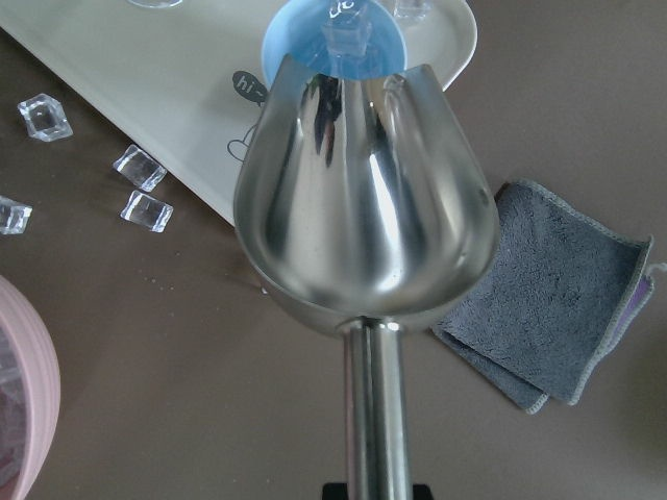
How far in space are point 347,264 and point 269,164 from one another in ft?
0.134

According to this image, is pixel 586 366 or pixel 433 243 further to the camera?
pixel 586 366

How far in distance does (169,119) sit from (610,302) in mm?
333

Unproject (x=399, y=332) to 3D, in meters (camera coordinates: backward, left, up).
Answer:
(-0.123, -0.017, -0.022)

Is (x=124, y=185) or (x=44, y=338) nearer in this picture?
(x=44, y=338)

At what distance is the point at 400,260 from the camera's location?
13.3 centimetres

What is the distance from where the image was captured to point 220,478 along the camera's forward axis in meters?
0.335

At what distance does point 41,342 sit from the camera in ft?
0.860

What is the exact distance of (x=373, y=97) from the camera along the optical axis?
0.478 ft

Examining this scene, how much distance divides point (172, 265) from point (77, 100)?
0.130 meters

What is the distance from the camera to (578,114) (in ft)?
1.145

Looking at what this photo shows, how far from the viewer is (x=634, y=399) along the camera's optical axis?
1.153 ft

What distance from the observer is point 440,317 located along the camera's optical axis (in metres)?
0.136

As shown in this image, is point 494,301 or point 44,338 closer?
point 44,338

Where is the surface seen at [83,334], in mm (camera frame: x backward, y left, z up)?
(-330, 172, -59)

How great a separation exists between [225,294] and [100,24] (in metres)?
0.204

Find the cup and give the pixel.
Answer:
(335, 47)

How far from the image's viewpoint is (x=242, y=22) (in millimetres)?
335
